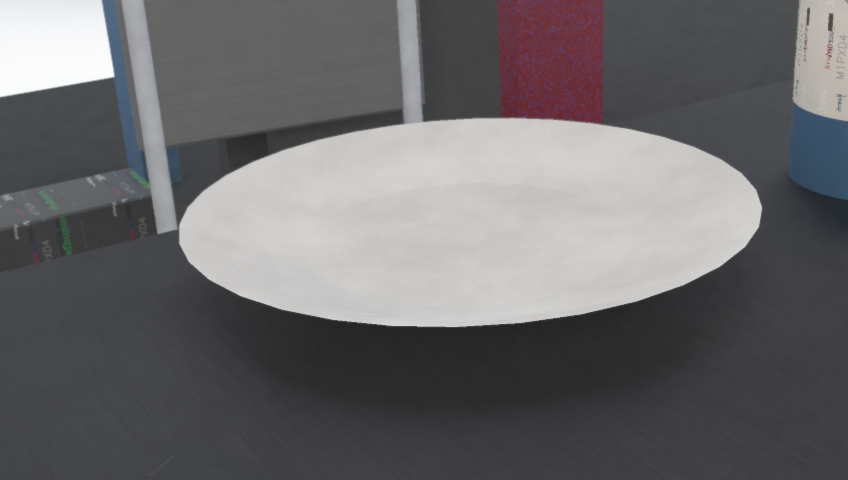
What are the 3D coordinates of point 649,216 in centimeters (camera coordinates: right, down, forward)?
(10.7, -1.1, 53.7)

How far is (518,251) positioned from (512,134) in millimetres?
134

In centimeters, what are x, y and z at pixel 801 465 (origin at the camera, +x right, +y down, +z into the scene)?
(11.8, 7.0, 35.5)

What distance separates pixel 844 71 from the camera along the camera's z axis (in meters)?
0.542

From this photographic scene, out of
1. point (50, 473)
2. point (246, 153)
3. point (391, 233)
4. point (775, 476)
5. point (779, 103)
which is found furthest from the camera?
point (246, 153)

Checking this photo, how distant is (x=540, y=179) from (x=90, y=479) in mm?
305

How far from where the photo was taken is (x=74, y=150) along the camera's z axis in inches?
143.14

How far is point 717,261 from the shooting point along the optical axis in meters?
0.446

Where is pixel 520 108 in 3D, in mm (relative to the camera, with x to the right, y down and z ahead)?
(281, -382, 3307)

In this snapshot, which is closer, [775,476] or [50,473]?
[775,476]

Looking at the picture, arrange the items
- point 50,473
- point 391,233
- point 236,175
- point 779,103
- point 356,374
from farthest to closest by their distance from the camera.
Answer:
point 779,103 → point 236,175 → point 391,233 → point 356,374 → point 50,473

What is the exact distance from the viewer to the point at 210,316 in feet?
1.573

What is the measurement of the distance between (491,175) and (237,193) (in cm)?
13.6

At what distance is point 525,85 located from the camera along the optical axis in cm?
329.1

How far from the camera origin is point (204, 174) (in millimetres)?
3334

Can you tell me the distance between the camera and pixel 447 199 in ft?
1.914

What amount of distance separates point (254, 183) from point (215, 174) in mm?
2805

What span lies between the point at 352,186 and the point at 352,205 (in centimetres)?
1.8

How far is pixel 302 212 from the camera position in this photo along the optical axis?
1.860 ft

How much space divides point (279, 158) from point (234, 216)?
2.77 inches

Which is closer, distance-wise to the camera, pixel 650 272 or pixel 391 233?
pixel 650 272

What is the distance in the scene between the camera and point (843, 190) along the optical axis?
562 mm
